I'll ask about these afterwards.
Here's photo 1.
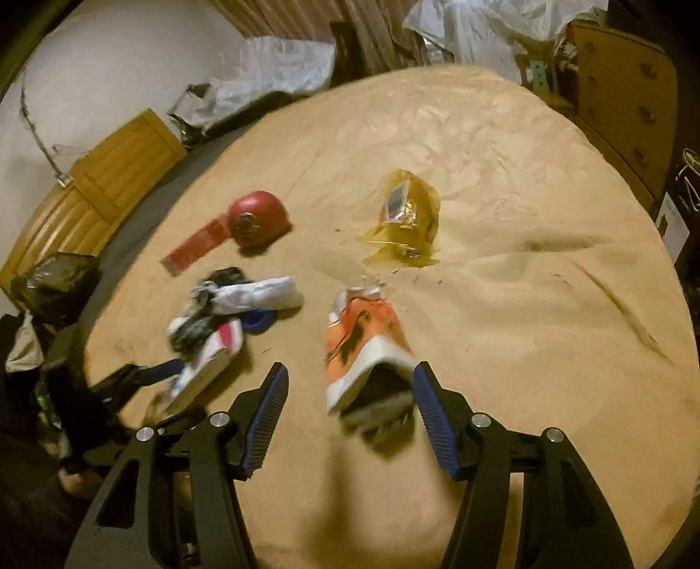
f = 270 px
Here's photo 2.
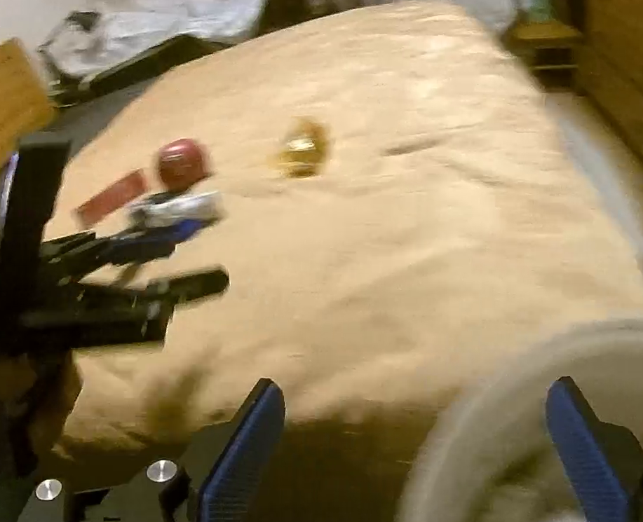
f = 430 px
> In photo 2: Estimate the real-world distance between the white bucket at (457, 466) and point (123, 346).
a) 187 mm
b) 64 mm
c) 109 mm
a) 187 mm
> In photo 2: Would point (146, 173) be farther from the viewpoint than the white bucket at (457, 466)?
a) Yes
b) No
a) Yes
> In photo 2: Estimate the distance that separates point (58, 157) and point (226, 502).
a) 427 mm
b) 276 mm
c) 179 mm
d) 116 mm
c) 179 mm
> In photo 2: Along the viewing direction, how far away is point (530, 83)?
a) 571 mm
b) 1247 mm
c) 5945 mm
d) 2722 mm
a) 571 mm
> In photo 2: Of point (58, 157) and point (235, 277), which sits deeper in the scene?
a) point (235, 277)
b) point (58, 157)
a) point (235, 277)
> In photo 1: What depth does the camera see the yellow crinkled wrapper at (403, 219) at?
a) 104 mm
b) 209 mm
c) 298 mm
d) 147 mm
b) 209 mm
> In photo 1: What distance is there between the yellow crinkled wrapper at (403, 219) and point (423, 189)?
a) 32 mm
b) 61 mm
b) 61 mm
